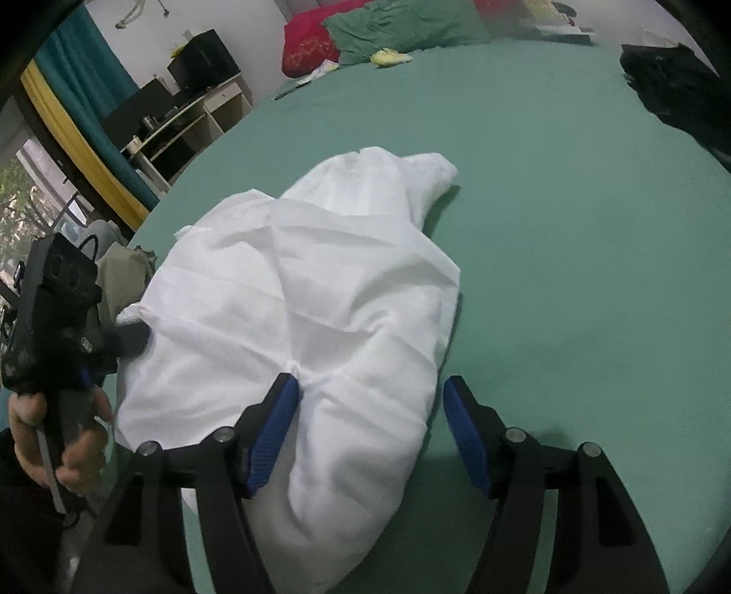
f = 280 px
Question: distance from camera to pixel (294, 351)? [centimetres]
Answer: 12.2

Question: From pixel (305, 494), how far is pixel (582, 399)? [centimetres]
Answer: 12.4

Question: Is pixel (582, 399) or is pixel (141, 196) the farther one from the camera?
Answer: pixel (141, 196)

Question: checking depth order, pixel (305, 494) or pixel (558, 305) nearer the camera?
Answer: pixel (305, 494)

